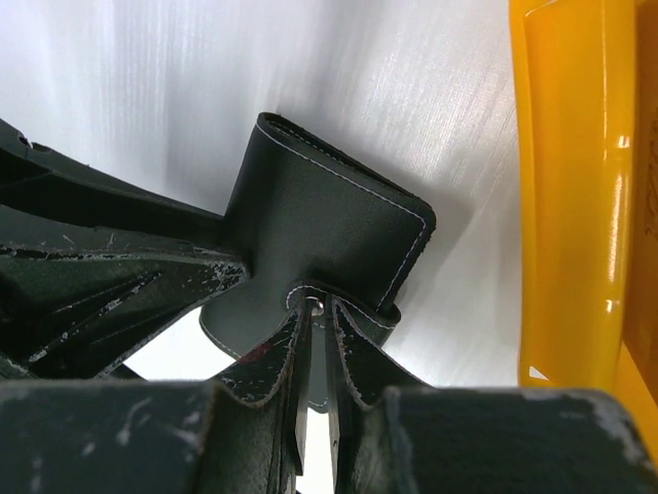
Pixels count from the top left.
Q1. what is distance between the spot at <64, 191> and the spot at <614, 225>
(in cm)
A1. 16.2 cm

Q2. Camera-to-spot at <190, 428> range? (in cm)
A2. 3.1 cm

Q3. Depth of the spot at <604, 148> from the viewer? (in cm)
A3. 7.8 cm

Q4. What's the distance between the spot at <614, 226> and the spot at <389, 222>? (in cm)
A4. 6.6 cm

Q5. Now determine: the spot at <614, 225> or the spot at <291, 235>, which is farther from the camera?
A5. The spot at <291, 235>

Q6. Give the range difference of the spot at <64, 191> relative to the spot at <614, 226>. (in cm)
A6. 5.8 cm

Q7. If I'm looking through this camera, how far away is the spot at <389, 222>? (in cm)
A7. 13.5 cm

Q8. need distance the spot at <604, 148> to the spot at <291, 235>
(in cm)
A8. 10.2 cm

